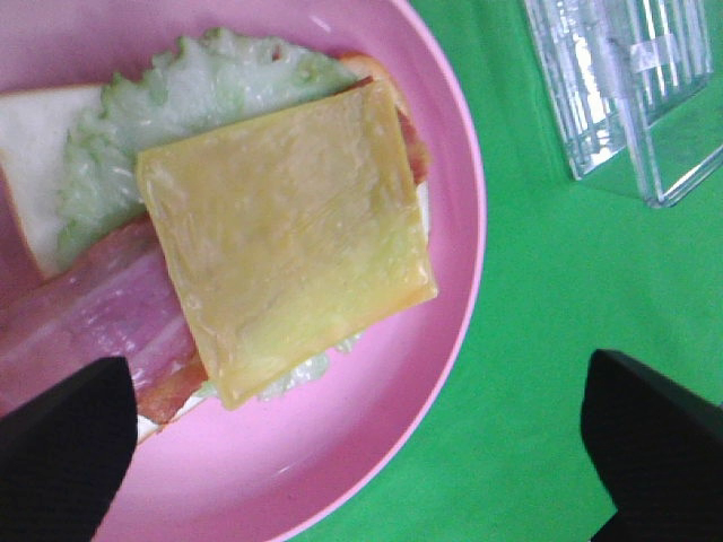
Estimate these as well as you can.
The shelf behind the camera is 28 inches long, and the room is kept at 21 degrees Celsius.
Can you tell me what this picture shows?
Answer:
A square of yellow cheese lies over lettuce, bacon and bread on a pink plate, with a clear plastic object nearby on a green surface and two dark gripper fingers at the bottom.
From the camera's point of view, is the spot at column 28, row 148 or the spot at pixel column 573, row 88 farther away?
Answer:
spot at pixel column 573, row 88
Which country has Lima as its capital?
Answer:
Peru
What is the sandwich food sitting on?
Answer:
a pink plate
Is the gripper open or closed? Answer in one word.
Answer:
Open
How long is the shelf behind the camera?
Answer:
28 inches
